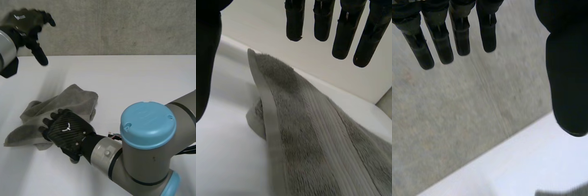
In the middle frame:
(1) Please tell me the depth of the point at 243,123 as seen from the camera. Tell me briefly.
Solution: The camera is separated from the point at 243,123 by 30.7 cm.
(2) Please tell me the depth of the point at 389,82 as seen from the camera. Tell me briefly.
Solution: The camera is separated from the point at 389,82 by 81.2 cm.
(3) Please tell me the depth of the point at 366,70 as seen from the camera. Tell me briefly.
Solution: The camera is separated from the point at 366,70 by 74.3 cm.
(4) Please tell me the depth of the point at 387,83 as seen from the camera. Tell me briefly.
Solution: The camera is separated from the point at 387,83 by 81.3 cm.
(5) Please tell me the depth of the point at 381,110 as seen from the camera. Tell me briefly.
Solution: The camera is separated from the point at 381,110 by 85.2 cm.
